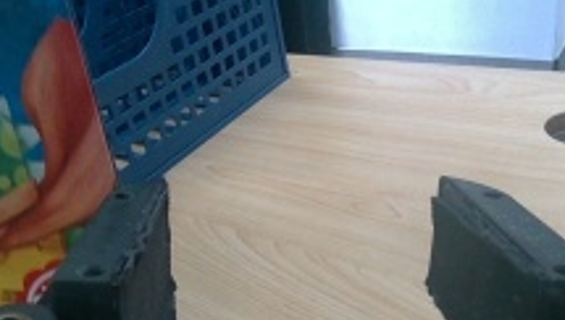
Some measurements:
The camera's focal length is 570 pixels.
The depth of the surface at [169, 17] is 41.4 centimetres.
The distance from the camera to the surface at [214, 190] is 39.8 centimetres.
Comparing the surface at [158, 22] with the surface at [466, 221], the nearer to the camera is the surface at [466, 221].
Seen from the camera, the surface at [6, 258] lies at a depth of 19.0 centimetres.
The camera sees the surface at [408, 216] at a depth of 33.6 centimetres.
